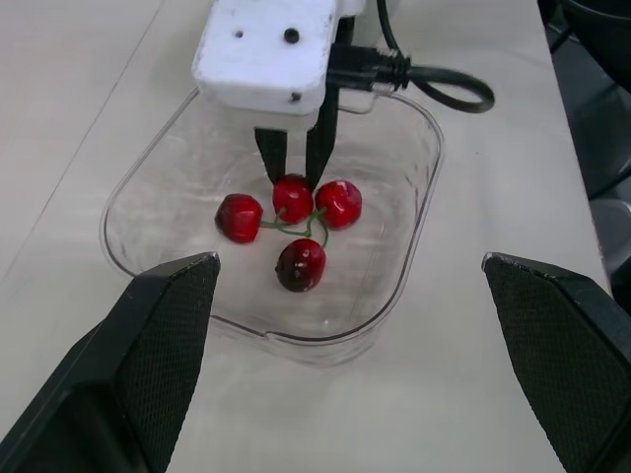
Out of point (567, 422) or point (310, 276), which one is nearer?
point (567, 422)

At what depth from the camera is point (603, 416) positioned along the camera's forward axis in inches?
2.38

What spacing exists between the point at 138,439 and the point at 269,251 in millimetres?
198

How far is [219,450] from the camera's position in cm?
19.8

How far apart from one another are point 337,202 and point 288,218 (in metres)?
0.035

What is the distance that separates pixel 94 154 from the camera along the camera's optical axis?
0.308m

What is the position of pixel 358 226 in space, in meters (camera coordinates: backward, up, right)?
(-0.267, 0.006, 0.027)

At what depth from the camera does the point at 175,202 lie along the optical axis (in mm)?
277

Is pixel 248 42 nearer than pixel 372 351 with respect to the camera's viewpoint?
Yes

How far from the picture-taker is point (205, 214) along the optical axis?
27.0cm

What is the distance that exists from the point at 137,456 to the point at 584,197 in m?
0.311

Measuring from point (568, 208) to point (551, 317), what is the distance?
0.238 m

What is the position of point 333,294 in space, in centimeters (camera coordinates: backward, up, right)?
(-24.3, -3.7, 1.0)

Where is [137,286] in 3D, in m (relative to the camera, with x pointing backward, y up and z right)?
(-0.072, -0.010, -0.034)

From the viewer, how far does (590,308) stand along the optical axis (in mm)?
66

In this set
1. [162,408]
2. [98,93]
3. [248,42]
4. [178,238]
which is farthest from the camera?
[98,93]

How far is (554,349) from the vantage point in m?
0.072

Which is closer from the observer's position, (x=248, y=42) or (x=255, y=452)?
(x=248, y=42)

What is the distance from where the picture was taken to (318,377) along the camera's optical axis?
0.216 m

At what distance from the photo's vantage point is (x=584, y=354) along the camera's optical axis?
0.212 feet

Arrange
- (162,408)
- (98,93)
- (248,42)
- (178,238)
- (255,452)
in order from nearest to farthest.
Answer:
1. (162,408)
2. (248,42)
3. (255,452)
4. (178,238)
5. (98,93)

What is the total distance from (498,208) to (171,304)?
252mm

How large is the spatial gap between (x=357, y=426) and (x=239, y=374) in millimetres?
70
